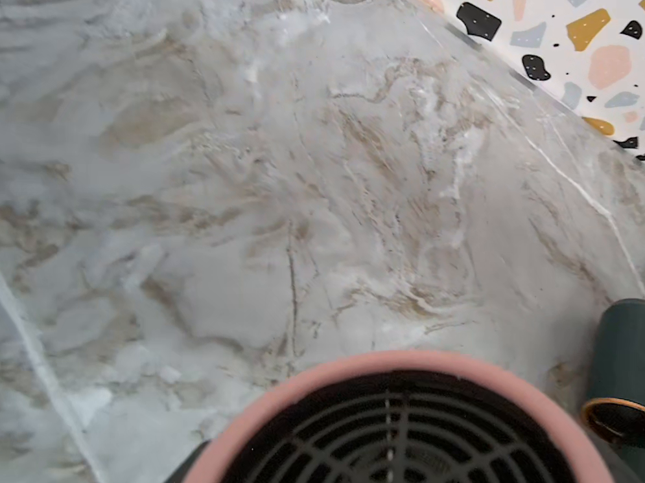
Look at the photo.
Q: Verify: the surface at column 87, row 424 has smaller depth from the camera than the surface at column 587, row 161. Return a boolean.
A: True
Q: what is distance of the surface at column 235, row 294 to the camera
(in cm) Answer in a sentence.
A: Seen from the camera, the surface at column 235, row 294 lies at a depth of 30.1 cm.
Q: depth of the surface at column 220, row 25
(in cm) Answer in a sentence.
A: From the viewpoint of this photo, the surface at column 220, row 25 is 35.5 cm away.
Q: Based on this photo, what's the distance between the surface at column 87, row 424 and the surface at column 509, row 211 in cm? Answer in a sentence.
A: Taking depth into account, the surface at column 87, row 424 and the surface at column 509, row 211 are 37.1 cm apart.
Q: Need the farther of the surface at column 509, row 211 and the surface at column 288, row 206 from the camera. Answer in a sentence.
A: Checking the surface at column 509, row 211 against the surface at column 288, row 206, the farther from the camera turns out to be the surface at column 509, row 211.
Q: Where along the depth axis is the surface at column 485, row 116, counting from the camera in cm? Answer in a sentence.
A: The distance from the camera to the surface at column 485, row 116 is 44.9 cm.
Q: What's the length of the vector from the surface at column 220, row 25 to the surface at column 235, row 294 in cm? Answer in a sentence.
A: The actual distance between the surface at column 220, row 25 and the surface at column 235, row 294 is close to 19.9 cm.
